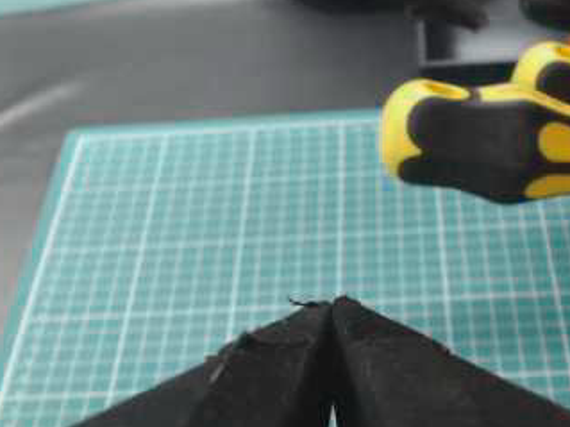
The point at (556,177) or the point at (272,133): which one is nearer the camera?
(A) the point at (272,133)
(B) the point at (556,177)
B
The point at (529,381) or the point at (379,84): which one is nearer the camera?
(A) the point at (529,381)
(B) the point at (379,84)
A
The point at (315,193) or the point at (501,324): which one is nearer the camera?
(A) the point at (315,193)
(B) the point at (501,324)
B
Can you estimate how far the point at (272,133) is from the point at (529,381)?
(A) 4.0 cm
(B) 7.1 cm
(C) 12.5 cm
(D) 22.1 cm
D
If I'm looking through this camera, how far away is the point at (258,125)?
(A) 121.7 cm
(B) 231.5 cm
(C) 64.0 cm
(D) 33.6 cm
C
